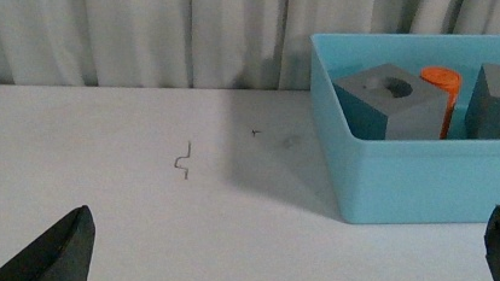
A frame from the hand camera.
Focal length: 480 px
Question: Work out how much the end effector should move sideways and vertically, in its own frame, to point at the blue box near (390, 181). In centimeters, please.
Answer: Right: 12.9 cm, down: 19.9 cm.

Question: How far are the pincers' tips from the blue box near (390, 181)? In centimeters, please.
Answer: 35.4 cm.

